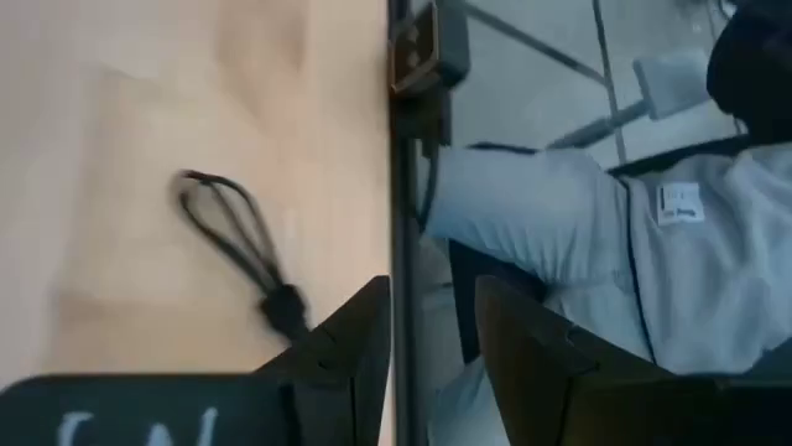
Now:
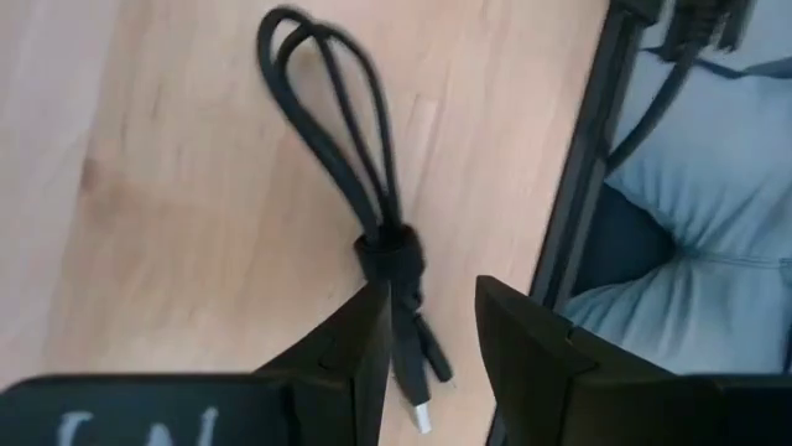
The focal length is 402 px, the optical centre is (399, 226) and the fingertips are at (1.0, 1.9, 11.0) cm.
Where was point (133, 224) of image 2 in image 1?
[92, 325]
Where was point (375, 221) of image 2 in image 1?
[271, 286]
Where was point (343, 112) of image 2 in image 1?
[233, 223]
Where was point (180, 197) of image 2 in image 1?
[124, 298]
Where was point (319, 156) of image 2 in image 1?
[224, 250]
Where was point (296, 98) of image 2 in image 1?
[200, 221]
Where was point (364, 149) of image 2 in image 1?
[252, 242]
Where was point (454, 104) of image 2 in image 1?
[306, 206]
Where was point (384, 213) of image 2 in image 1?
[274, 279]
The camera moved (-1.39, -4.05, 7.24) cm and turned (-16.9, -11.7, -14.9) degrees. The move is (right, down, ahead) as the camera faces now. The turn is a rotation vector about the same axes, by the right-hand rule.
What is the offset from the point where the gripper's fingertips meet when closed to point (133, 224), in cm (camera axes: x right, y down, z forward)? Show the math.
In image 1: (92, 325)
Lens distortion: small
Without the rotation = (92, 325) rotated by (16.9, 11.7, 14.9) degrees = (207, 139)
Shift in y = 139 − 224 = -85 px
Pixels from centre = 139 − 226 = -87 px
Depth = (focal length × move down − pixels from centre × move ahead) ÷ shift = (402 × (-4.05) − (-87) × 7.24) ÷ (-85) = (-1628.1 − (-629.88)) ÷ (-85) = -998.22 ÷ (-85) = 11.7 cm
Right of the camera = (x − centre x) × depth ÷ focal length = (133 − 399) × 11.7 ÷ 402 = -7.7 cm
Down from the camera = (y − centre y) × depth ÷ focal length = (224 − 226) × 11.7 ÷ 402 = -0.1 cm
Offset = (right, down, depth) − fingertips = (-7.7, -0.1, 11.7) − (1.0, 1.9, 11.0) = (-8.7, -2.0, 0.7) cm
Between the fingers? no
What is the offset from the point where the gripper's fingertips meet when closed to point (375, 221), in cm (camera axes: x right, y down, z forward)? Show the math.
In image 1: (271, 286)
Lens distortion: small
Without the rotation = (271, 286) rotated by (16.9, 11.7, 14.9) degrees = (360, 144)
Shift in y = 144 − 221 = -77 px
Pixels from centre = 144 − 226 = -82 px
Depth = (focal length × move down − pixels from centre × move ahead) ÷ shift = (402 × (-4.05) − (-82) × 7.24) ÷ (-77) = (-1628.1 − (-593.68)) ÷ (-77) = -1034.42 ÷ (-77) = 13.4 cm
Right of the camera = (x − centre x) × depth ÷ focal length = (375 − 399) × 13.4 ÷ 402 = -0.8 cm
Down from the camera = (y − centre y) × depth ÷ focal length = (221 − 226) × 13.4 ÷ 402 = -0.2 cm
Offset = (right, down, depth) − fingertips = (-0.8, -0.2, 13.4) − (1.0, 1.9, 11.0) = (-1.8, -2.1, 2.4) cm
Between the fingers? no
